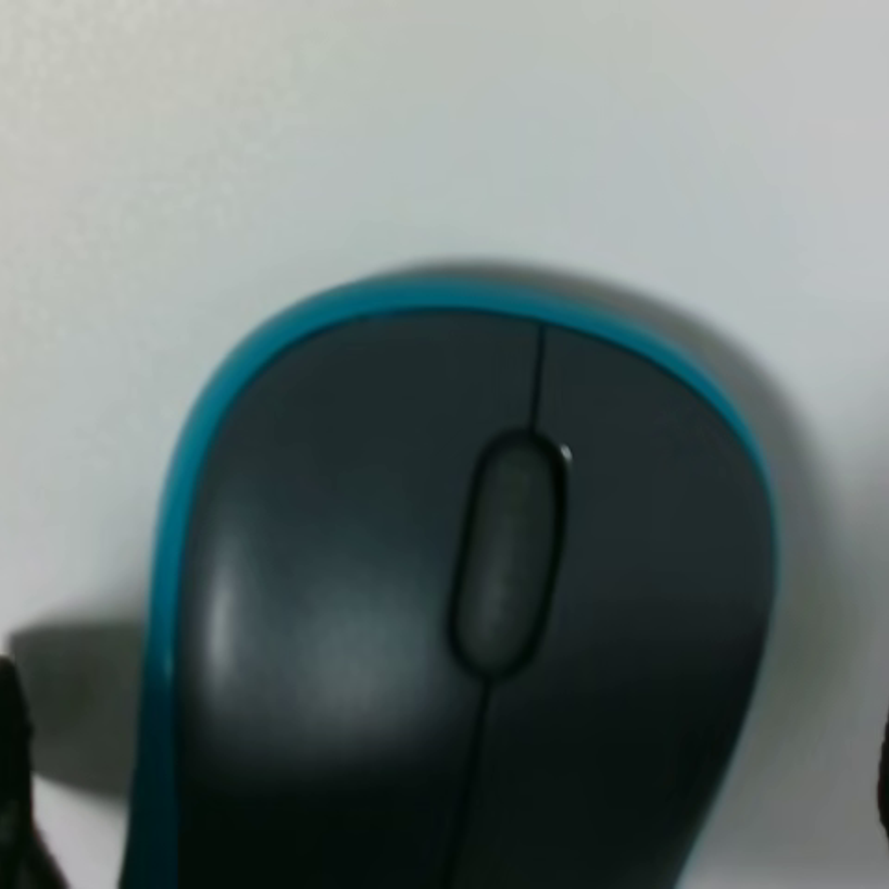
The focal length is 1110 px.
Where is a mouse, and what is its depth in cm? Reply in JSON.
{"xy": [465, 569], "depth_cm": 9.4}
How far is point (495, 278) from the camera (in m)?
0.109
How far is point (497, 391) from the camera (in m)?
0.096
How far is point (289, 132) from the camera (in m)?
0.103
